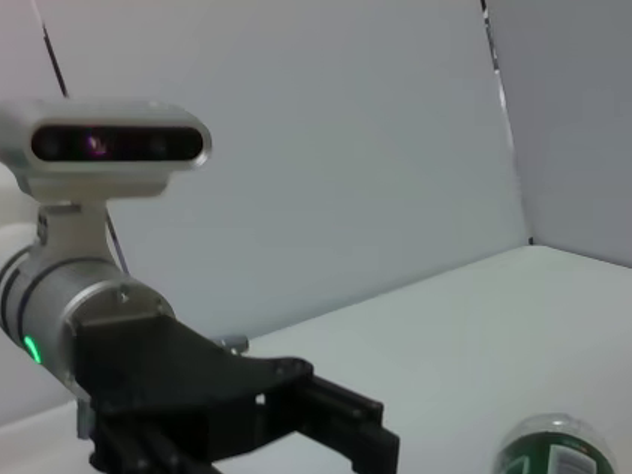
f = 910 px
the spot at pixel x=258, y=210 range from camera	87.2 centimeters.
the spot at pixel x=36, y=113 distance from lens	38.4 centimeters.
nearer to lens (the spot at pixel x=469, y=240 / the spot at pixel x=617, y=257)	The spot at pixel x=617, y=257.
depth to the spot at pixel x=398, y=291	90.8 centimeters.
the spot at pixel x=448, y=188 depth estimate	91.7 centimeters.
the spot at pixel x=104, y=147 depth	39.7 centimeters.
